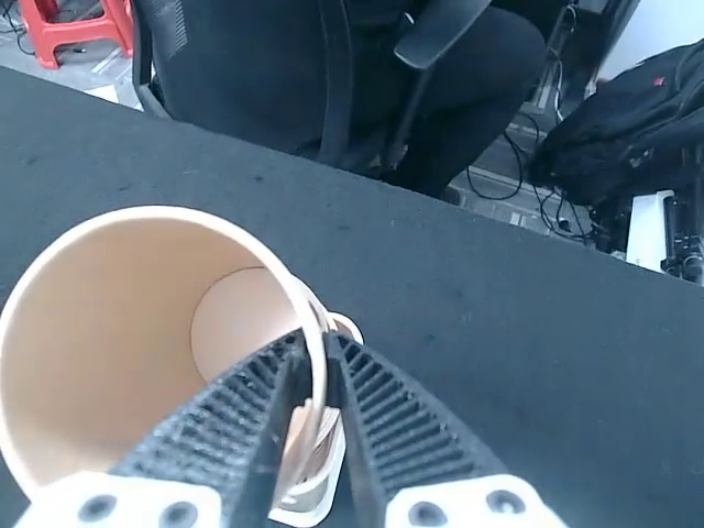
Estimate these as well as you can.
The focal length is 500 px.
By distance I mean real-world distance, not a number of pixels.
Between the point at x=692, y=448 and the point at x=128, y=285, how far is it? Tell me briefly. Somewhere around 37.1 cm.
Between the point at x=234, y=340 and the point at x=139, y=179, how far is it? Tell me briefly. Somewhere around 29.9 cm.
Between the point at x=417, y=94 and the point at x=542, y=393, how far is it? Tell me briefly. Somewhere around 41.1 cm.
